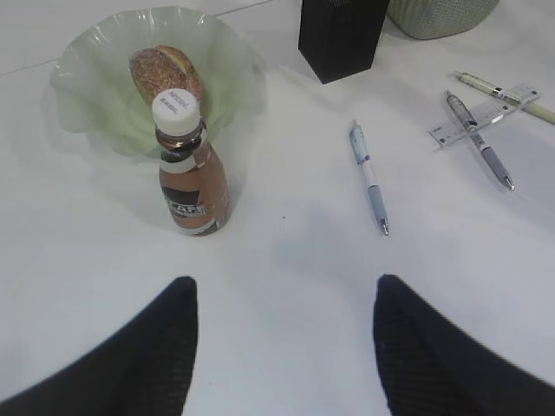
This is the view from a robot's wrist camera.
The sideways correction needed to align the end effector with the blue pen located at (368, 175) is 4 inches right.
Measured at the fingertips, my distance to the coffee bottle located at (191, 172) is 9 inches.
Along where the gripper points, the separation between its tips and the blue pen located at (368, 175) is 13 inches.
